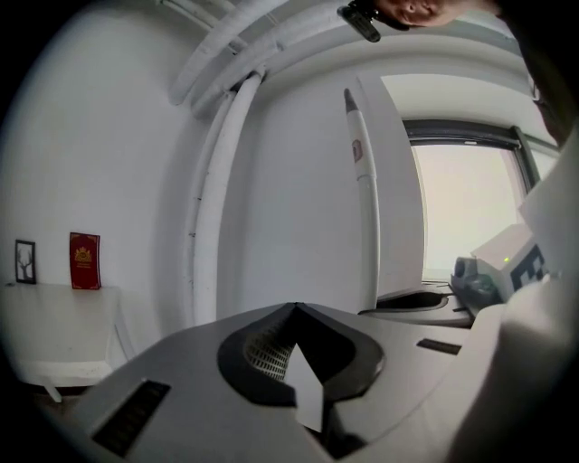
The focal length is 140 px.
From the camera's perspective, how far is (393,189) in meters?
0.320

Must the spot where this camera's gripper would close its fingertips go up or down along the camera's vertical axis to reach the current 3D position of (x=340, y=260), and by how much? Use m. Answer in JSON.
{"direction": "down", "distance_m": 0.031}

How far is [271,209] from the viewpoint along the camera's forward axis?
567mm

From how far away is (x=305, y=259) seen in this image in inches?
18.07

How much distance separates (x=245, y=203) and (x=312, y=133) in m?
0.450

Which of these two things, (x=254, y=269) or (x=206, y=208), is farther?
(x=254, y=269)

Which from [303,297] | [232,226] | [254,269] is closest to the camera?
[303,297]

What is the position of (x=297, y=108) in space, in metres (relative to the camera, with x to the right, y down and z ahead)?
(0.031, -0.643, 0.560)

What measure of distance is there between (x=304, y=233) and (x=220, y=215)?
12.29 inches

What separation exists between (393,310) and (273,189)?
0.568m

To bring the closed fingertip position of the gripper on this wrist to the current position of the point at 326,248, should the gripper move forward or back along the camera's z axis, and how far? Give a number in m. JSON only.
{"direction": "forward", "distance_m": 0.313}

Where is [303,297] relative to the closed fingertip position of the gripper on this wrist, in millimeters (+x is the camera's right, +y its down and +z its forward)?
(35, 172, 335)

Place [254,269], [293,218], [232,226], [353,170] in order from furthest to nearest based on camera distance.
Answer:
[232,226]
[254,269]
[293,218]
[353,170]

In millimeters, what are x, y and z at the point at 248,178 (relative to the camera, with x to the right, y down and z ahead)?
(-226, -287, 679)

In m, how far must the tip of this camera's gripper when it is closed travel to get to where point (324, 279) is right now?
0.333

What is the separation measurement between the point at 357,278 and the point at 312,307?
32.6 cm

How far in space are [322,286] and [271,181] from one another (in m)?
0.475

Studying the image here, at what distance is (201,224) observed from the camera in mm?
430

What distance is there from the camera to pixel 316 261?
1.433 feet

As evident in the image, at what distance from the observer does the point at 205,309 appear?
1.340 feet

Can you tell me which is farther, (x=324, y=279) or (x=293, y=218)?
(x=293, y=218)

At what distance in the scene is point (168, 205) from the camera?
25.80 inches

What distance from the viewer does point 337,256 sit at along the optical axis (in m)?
0.399

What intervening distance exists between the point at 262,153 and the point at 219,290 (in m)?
0.808

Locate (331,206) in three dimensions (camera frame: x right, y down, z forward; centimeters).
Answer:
(13.0, -8.4, 42.7)

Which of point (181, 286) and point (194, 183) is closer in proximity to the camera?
point (194, 183)

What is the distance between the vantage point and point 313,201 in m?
0.465
